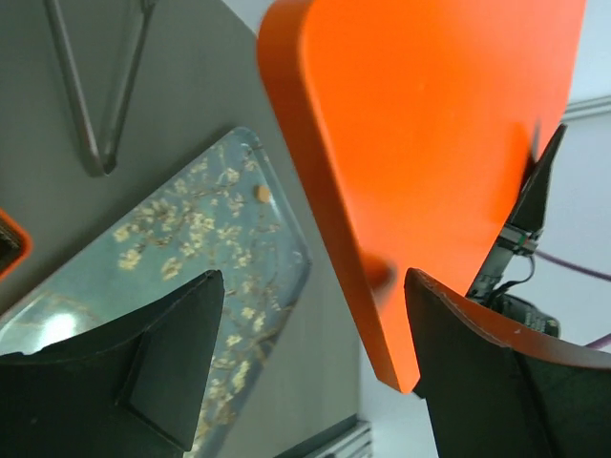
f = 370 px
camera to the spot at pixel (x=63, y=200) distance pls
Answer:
13.7 in.
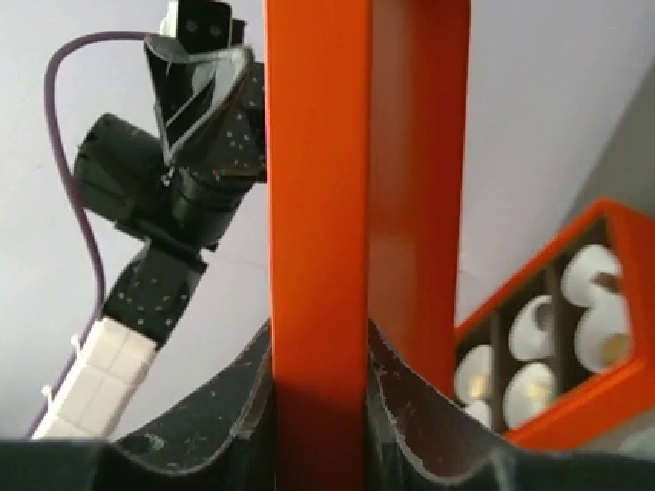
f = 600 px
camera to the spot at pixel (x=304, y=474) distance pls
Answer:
4.0 in.
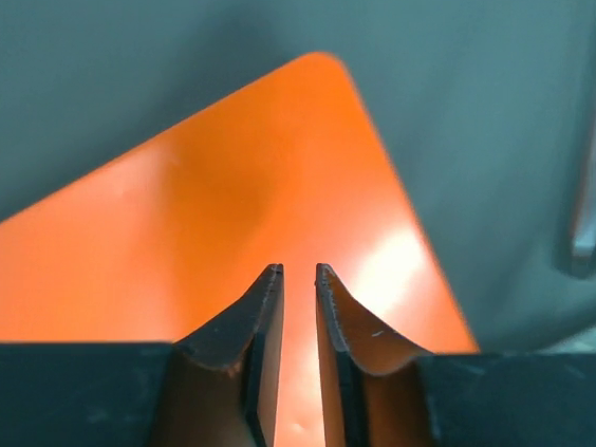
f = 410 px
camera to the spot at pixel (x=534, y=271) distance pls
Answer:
11.2 in.
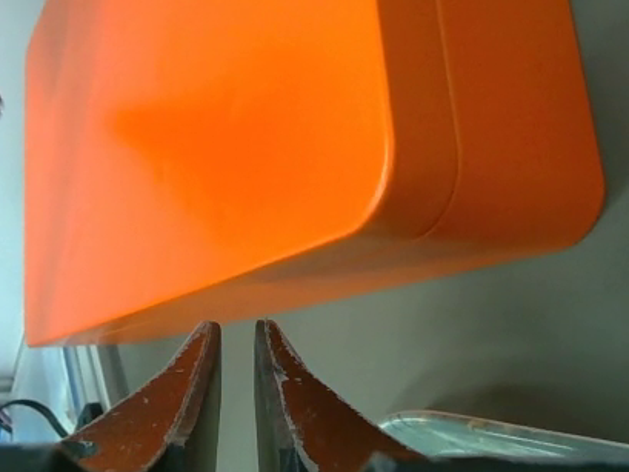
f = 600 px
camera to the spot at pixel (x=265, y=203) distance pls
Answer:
5.2 in.
